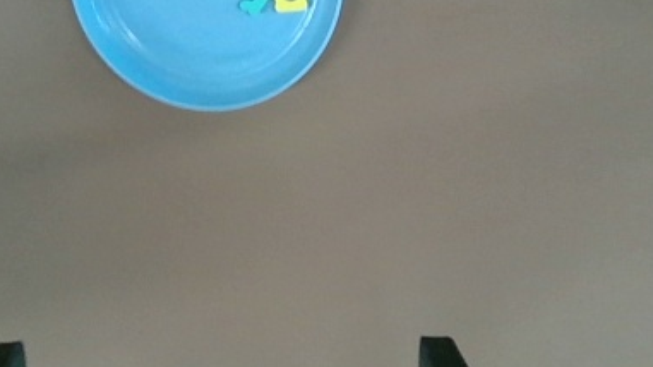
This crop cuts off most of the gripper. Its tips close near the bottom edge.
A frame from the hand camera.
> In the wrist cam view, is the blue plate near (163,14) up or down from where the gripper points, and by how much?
up by 99 mm
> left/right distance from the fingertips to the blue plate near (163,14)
left by 71 mm
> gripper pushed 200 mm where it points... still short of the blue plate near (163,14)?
yep
